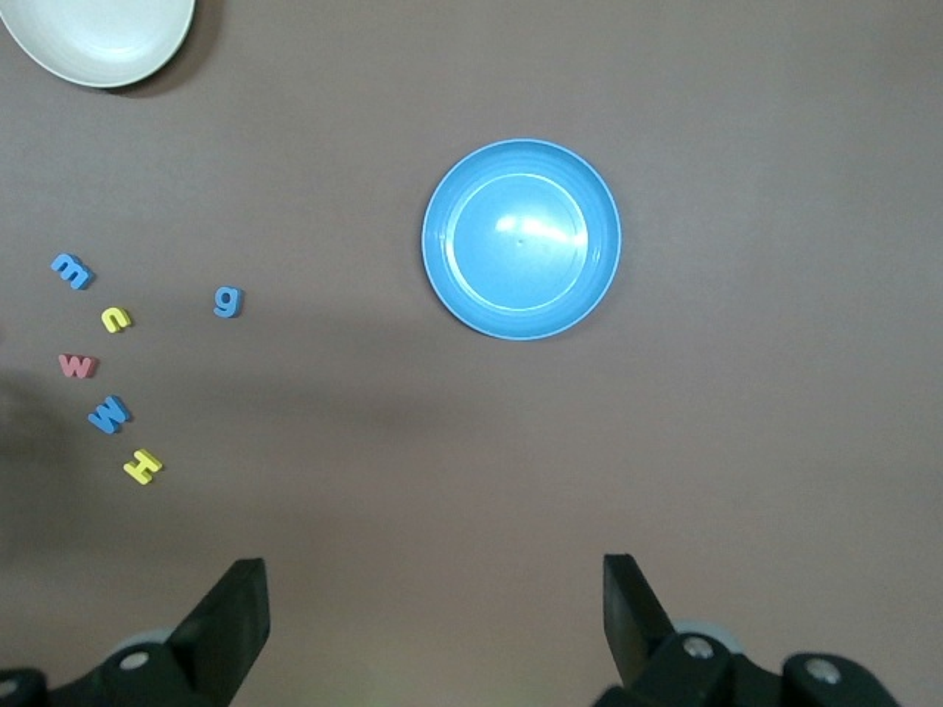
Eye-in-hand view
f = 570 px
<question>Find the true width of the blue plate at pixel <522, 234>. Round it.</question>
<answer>Just about 0.19 metres.</answer>
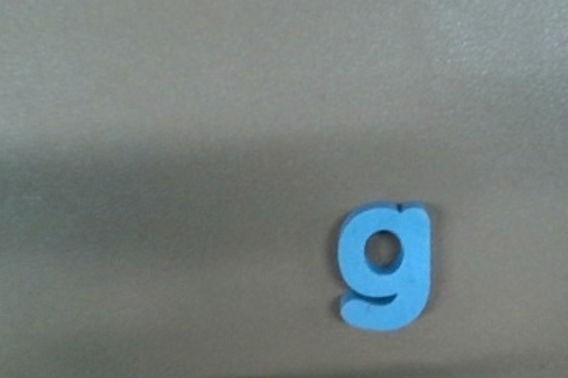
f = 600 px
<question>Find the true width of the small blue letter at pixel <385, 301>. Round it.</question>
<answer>Just about 0.02 metres.</answer>
